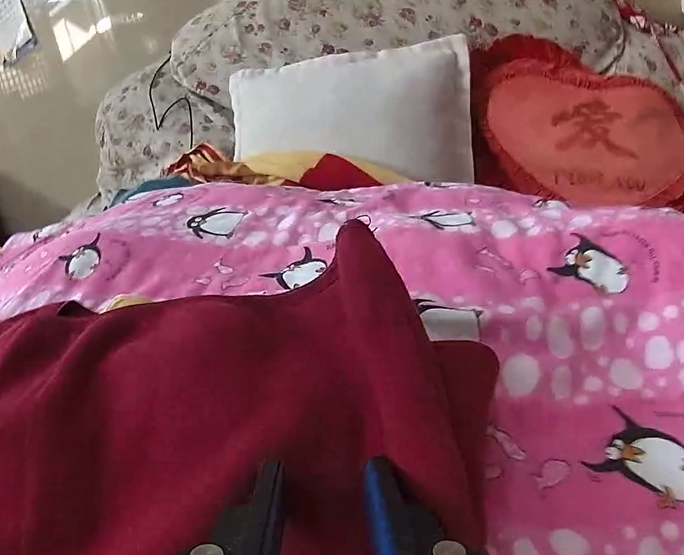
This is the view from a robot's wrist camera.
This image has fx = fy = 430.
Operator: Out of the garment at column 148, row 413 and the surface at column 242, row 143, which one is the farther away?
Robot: The surface at column 242, row 143.
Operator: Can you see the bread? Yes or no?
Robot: No.
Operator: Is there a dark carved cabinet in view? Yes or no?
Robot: No.
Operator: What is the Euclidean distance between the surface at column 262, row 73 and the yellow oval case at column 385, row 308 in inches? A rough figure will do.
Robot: Not in frame.
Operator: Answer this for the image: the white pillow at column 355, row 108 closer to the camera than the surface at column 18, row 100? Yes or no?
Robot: Yes.
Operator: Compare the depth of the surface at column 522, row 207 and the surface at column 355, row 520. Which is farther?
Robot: The surface at column 522, row 207.
